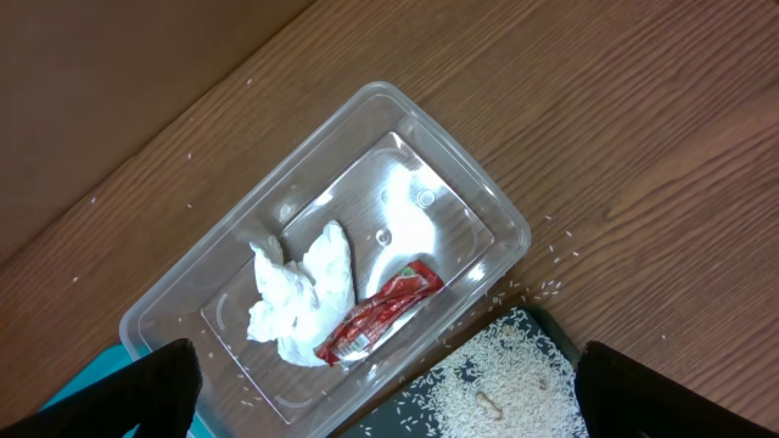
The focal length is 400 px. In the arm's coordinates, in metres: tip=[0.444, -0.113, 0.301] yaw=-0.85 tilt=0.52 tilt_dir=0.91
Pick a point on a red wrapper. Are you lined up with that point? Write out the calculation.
Red wrapper: at (415, 284)
Spot straight below the gripper: (420, 277)
Error right in the image ≈ -0.005 m
Error up in the image ≈ -0.007 m
Image right, in the arm's axes = (cos(yaw), sin(yaw)) = (cos(-0.85), sin(-0.85)) = (0.660, -0.751)
Image up, in the arm's axes = (-sin(yaw), cos(yaw)) = (0.751, 0.660)
Move = error right × image right + error up × image up = -0.005 × (0.660, -0.751) + (-0.007) × (0.751, 0.660) = (-0.009, -0.001) m
Goal = tip + move = (0.444, -0.113) + (-0.009, -0.001) = (0.435, -0.114) m
Length of the move = √((-0.009)² + (-0.001)²) = 0.009 m
Lined up (within 0.02 m)? 0.009 < 0.02, so yes
